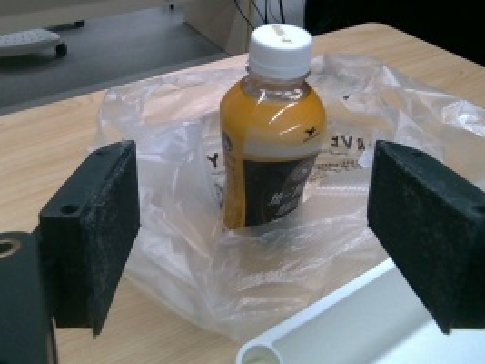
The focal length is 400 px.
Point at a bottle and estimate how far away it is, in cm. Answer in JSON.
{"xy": [273, 108], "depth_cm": 19.3}
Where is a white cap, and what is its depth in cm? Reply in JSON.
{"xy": [280, 40], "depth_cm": 18.3}
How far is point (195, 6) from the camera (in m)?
2.023
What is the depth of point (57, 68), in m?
1.760
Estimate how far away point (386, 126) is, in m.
0.346
